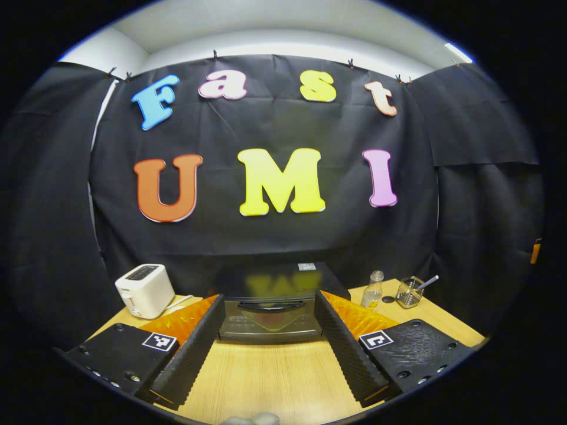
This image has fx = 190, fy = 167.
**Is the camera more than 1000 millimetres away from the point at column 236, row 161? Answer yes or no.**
no

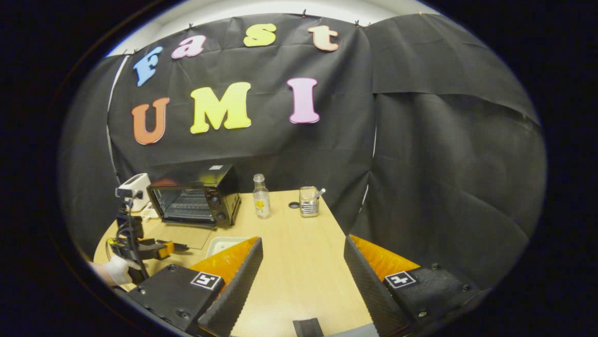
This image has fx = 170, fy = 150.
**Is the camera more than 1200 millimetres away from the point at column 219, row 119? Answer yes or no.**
no

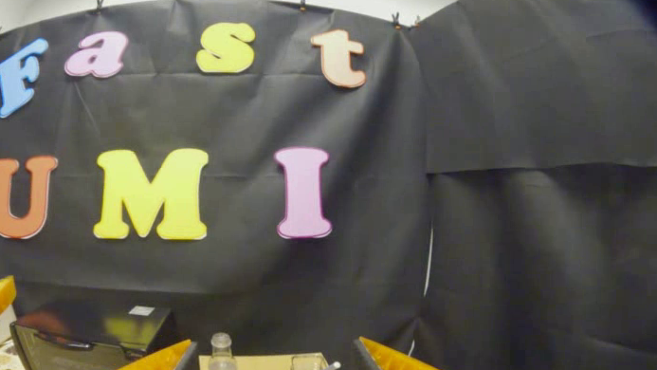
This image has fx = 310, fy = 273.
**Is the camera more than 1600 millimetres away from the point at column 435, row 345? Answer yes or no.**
no

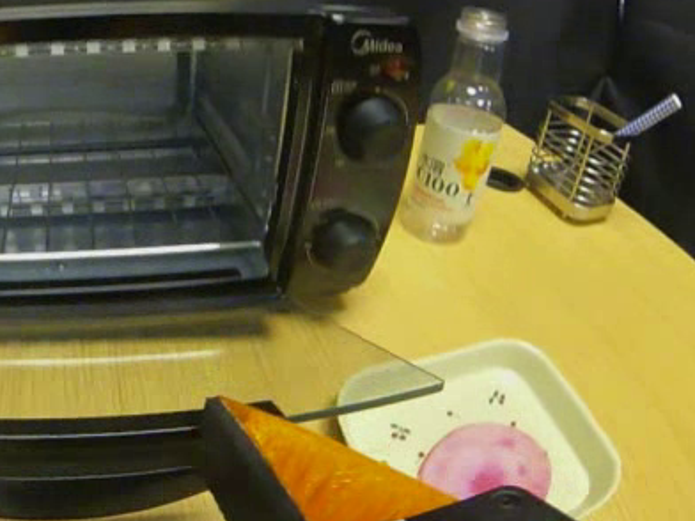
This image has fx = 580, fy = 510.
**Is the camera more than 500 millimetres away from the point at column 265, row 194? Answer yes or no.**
no

